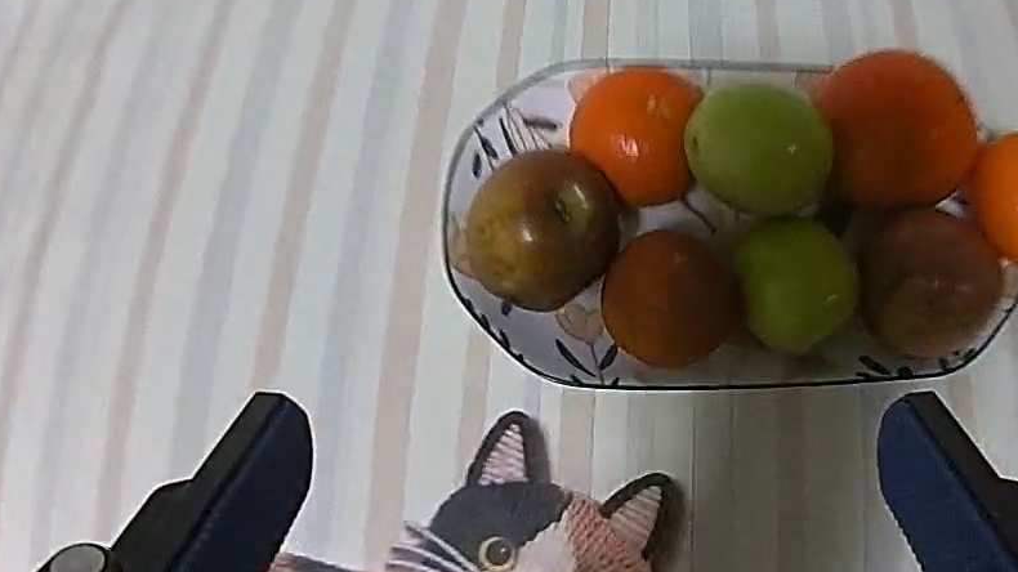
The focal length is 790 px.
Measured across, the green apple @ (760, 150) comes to 62 millimetres.
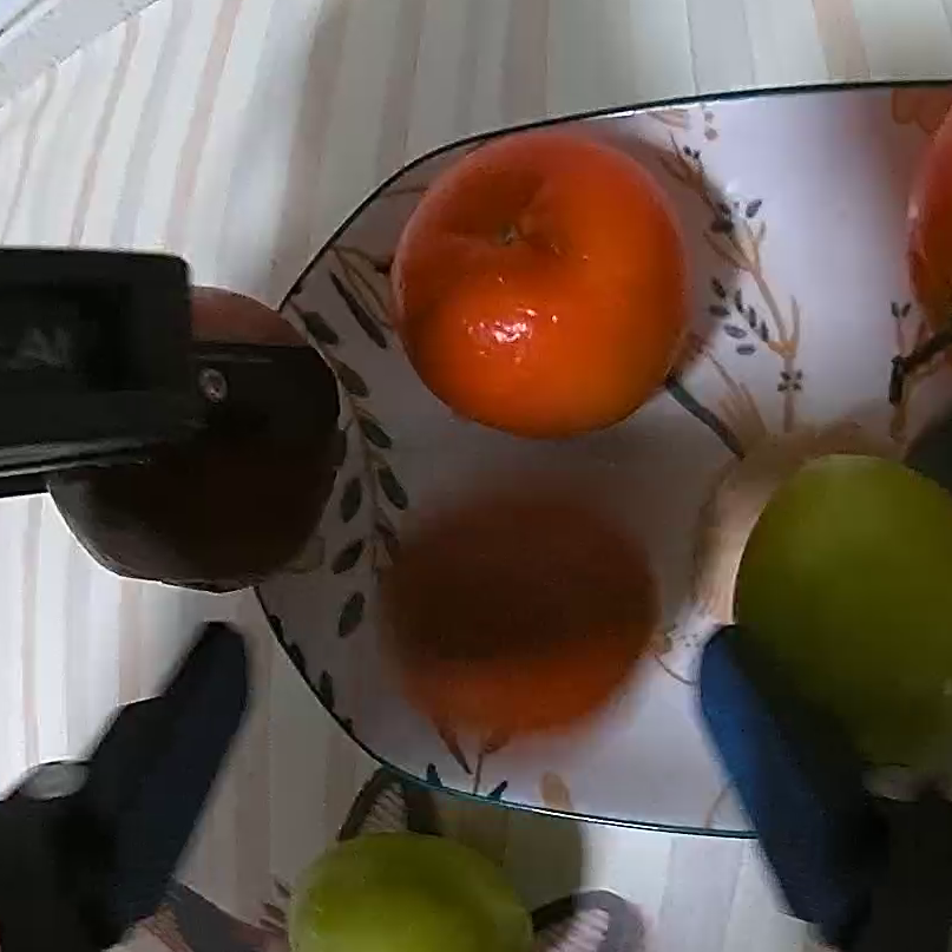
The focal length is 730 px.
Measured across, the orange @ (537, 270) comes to 57 millimetres.
